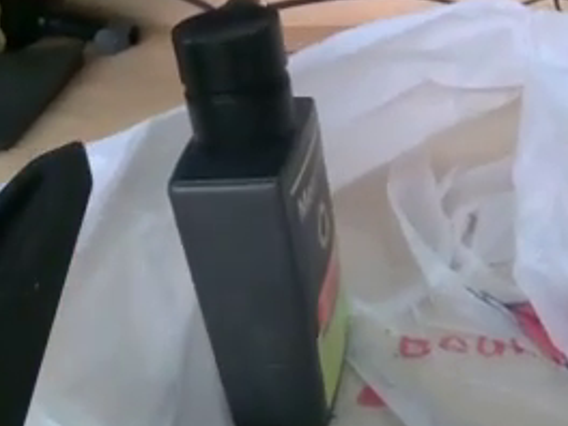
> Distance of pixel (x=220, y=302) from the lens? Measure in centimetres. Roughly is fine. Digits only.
22
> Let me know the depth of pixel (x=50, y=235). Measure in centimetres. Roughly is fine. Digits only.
11
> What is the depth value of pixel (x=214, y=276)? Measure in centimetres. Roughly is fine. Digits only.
21
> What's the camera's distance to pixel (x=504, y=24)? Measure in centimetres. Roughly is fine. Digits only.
27
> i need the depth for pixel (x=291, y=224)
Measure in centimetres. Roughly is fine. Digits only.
20
